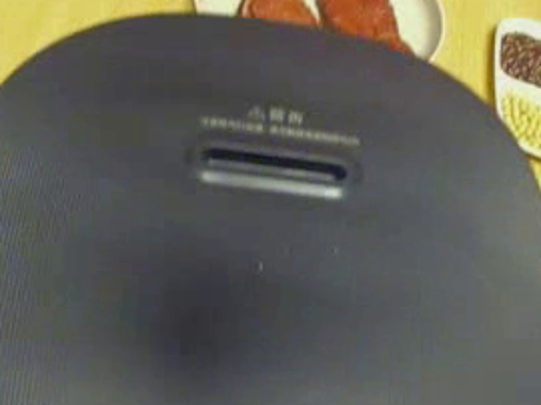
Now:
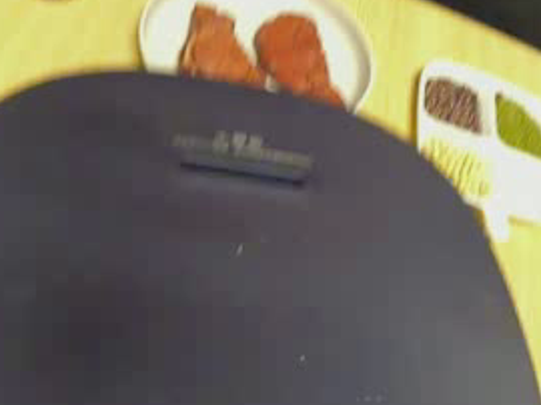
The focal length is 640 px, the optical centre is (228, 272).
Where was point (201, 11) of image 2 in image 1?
out of view
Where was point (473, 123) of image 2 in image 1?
out of view
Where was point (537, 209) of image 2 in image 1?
out of view
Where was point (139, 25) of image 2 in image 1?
out of view
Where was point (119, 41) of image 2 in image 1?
out of view
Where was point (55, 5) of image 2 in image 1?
out of view
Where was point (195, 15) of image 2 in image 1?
out of view
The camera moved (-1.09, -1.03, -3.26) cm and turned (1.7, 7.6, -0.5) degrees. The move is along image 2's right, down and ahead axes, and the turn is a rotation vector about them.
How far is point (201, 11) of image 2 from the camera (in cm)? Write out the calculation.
Same point in image 1: out of view, so can't triangulate
Estimated depth ≈ 48.6 cm
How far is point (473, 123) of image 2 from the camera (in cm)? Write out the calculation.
Same point in image 1: out of view, so can't triangulate
Estimated depth ≈ 52.7 cm
